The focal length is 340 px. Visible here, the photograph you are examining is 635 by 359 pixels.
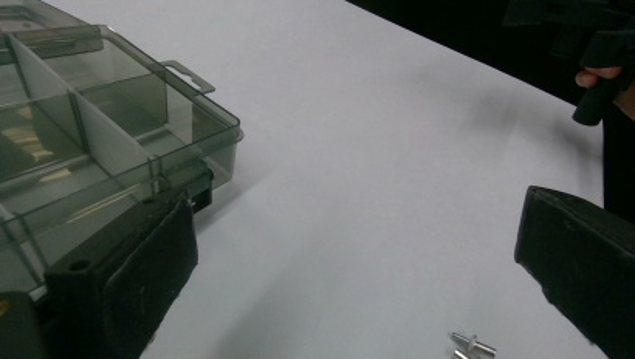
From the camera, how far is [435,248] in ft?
0.65

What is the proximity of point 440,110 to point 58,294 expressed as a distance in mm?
333

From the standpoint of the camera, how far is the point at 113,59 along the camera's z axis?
220 millimetres

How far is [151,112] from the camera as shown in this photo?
200 millimetres

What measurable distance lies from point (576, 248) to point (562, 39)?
1.062 ft

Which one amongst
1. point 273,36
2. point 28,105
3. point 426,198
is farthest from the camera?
point 273,36

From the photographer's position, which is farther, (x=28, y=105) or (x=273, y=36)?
(x=273, y=36)

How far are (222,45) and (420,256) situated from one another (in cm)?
26.2

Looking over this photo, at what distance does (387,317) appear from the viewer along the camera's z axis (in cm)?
15.8

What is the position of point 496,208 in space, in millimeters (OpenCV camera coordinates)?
(129, 21, 240)

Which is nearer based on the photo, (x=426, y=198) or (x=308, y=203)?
(x=308, y=203)

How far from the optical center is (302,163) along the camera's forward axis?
0.23 m

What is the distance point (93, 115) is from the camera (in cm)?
15.5

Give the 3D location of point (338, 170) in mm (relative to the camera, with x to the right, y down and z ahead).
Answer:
(14, -6, 228)

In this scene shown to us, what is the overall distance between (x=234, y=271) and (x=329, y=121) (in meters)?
0.15

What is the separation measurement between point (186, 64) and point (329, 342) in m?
0.24

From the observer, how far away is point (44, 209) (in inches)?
4.36

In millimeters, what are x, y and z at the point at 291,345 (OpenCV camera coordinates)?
(-11, 69, 139)

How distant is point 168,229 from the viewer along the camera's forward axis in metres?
0.08

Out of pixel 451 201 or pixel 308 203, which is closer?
pixel 308 203

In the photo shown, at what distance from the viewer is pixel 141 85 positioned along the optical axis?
0.606ft

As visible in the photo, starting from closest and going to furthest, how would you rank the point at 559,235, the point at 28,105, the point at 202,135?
the point at 559,235, the point at 28,105, the point at 202,135

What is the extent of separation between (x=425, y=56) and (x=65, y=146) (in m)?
0.40
